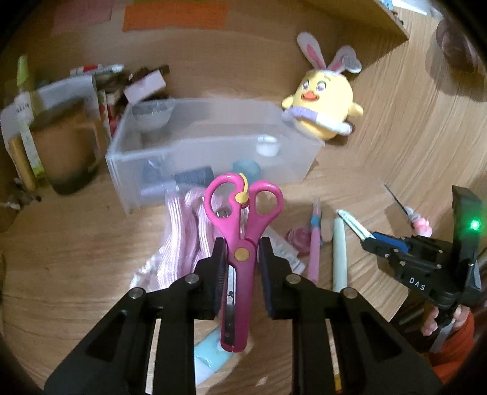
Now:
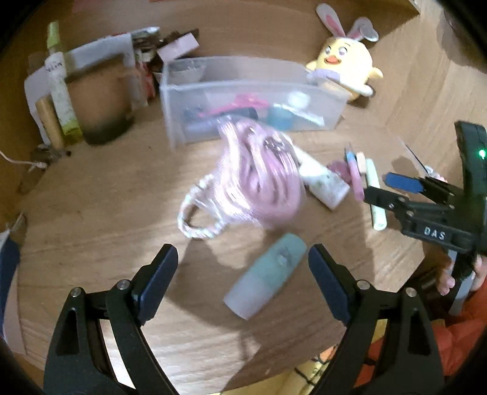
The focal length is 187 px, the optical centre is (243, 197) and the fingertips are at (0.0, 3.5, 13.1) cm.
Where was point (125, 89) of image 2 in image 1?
[86, 140]
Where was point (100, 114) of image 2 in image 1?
[63, 165]
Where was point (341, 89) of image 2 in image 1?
[317, 129]
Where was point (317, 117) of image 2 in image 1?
[287, 168]
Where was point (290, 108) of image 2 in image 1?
[258, 159]
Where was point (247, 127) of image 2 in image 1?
[198, 197]
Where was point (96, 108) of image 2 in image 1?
[58, 160]
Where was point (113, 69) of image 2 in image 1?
[70, 121]
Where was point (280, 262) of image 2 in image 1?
[219, 349]
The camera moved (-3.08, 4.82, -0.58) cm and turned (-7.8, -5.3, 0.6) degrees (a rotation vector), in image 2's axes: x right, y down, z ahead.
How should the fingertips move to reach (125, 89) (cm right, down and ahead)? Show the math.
In image 1: (86, 140)
Lens distortion: too large to triangulate
Depth ≈ 18.0 cm
Right of the camera ≈ -15.5 cm
Down from the camera ≈ -14.2 cm
Offset = (right, down, depth) − fingertips = (-15.5, -14.2, 18.0) − (0.0, 3.5, 13.1) = (-15.5, -17.7, 4.9) cm
If I closed now, would that point be between the fingertips? no
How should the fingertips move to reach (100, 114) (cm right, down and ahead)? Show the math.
In image 1: (63, 165)
Lens distortion: too large to triangulate
Depth ≈ 16.6 cm
Right of the camera ≈ -17.9 cm
Down from the camera ≈ -10.4 cm
Offset = (right, down, depth) − fingertips = (-17.9, -10.4, 16.6) − (0.0, 3.5, 13.1) = (-17.9, -13.9, 3.5) cm
If I closed now, would that point be between the fingertips? no
